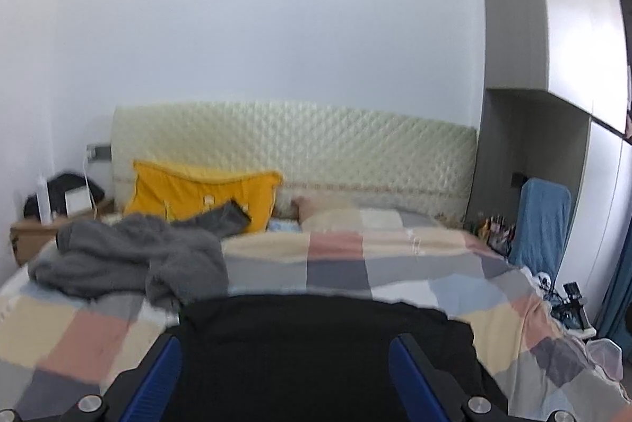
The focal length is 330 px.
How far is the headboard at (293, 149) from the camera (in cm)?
145.6
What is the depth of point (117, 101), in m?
1.326
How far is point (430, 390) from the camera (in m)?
0.083
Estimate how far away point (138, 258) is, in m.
0.825
